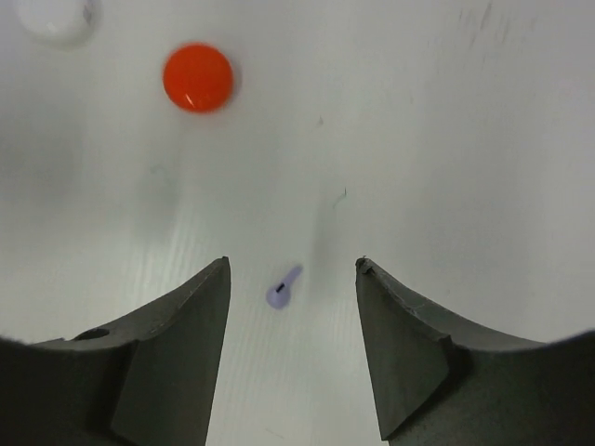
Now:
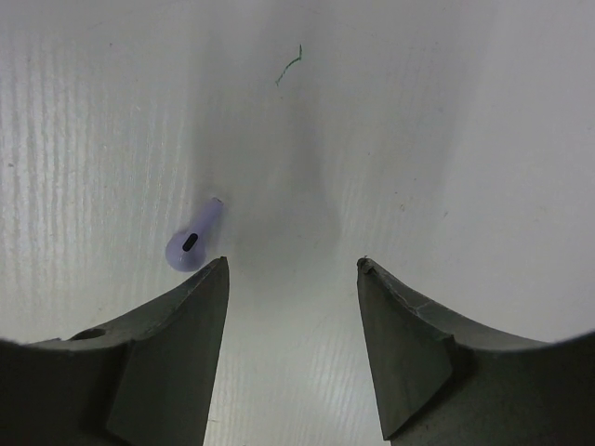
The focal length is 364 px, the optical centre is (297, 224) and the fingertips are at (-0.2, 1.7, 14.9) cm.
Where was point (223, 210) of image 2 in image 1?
[304, 271]
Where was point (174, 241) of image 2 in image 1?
[271, 290]
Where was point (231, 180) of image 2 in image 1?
[308, 255]
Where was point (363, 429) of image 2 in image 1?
out of view
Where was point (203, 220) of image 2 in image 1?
[289, 277]
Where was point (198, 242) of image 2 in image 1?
[284, 288]
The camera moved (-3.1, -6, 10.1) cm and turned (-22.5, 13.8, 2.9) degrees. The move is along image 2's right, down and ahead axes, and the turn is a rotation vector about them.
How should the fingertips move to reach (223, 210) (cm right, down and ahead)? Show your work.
In image 1: (304, 271)
Lens distortion: small
Without the rotation = (304, 271) rotated by (22.5, -13.8, -2.9) degrees = (211, 126)
Disparity in y = 126 - 210 = -84 px
Pixels from centre = 126 - 224 = -98 px
Depth = (focal length × move down - pixels from centre × move ahead) / disparity = (364 × (-6) - (-98) × 10.1) / (-84) = (-2184 - (-989.8)) / (-84) = -1194.2 / (-84) = 14.2 cm
Right of the camera = (x - centre x) × depth / focal length = (223 - 297) × 14.2 / 364 = -2.9 cm
Down from the camera = (y - centre y) × depth / focal length = (210 - 224) × 14.2 / 364 = -0.5 cm
Offset = (right, down, depth) - fingertips = (-2.9, -0.5, 14.2) - (-0.2, 1.7, 14.9) = (-2.7, -2.2, -0.7) cm
Is that point where the fingertips would close? no
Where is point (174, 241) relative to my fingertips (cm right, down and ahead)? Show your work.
In image 1: (271, 290)
Lens distortion: small
Without the rotation = (271, 290) rotated by (22.5, -13.8, -2.9) degrees = (178, 148)
Disparity in y = 148 - 241 = -93 px
Pixels from centre = 148 - 224 = -76 px
Depth = (focal length × move down - pixels from centre × move ahead) / disparity = (364 × (-6) - (-76) × 10.1) / (-93) = (-2184 - (-767.6)) / (-93) = -1416.4 / (-93) = 15.2 cm
Right of the camera = (x - centre x) × depth / focal length = (174 - 297) × 15.2 / 364 = -5.1 cm
Down from the camera = (y - centre y) × depth / focal length = (241 - 224) × 15.2 / 364 = 0.7 cm
Offset = (right, down, depth) - fingertips = (-5.1, 0.7, 15.2) - (-0.2, 1.7, 14.9) = (-4.9, -1.0, 0.3) cm
Is that point where the fingertips would close? maybe
